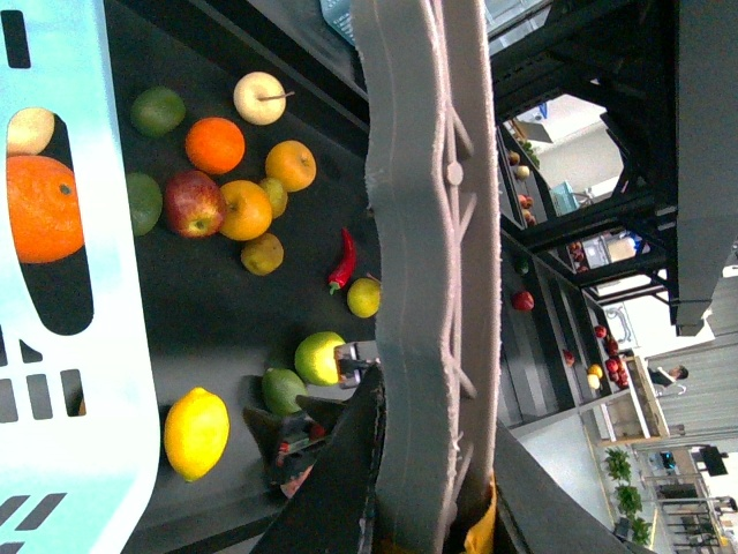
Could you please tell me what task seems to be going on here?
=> Picking up or sorting fruit
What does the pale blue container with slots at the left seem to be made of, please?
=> It seems to be made of plastic.
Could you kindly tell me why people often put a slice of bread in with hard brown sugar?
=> The sugar takes up moisture from the bread and becomes soft again.
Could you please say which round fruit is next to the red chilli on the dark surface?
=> A small yellow-green fruit is next to the red chilli.
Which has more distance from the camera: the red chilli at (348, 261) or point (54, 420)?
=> From the camera's viewpoint, the farther of point (54, 420) and the red chilli at (348, 261) is the red chilli at (348, 261).
